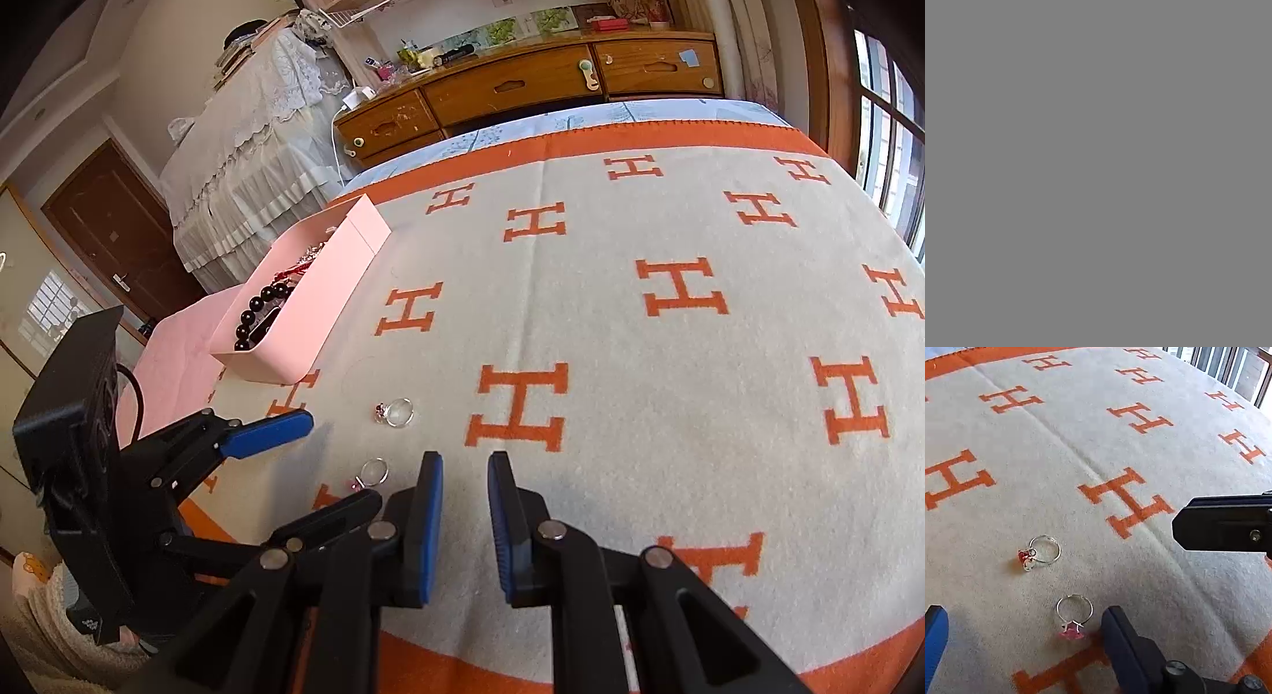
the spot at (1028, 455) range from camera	19 cm
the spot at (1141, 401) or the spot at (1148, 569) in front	the spot at (1148, 569)
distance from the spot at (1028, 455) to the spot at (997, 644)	13 cm
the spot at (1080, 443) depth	21 cm
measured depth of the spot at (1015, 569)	13 cm
